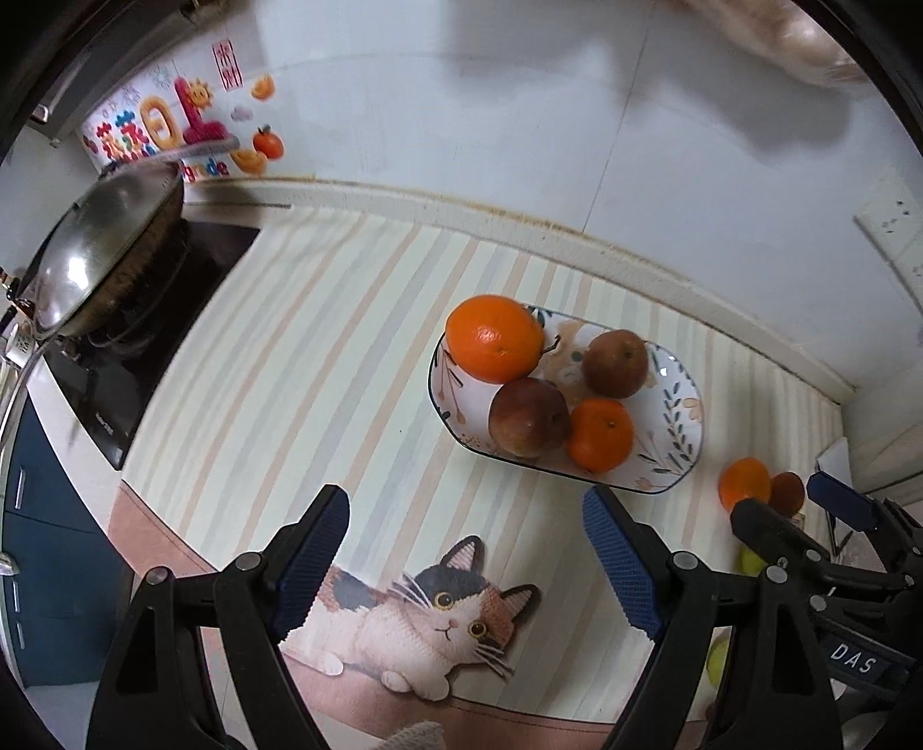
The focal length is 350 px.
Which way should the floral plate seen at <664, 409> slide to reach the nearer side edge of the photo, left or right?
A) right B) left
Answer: A)
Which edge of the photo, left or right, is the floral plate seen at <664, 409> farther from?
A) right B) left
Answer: B)
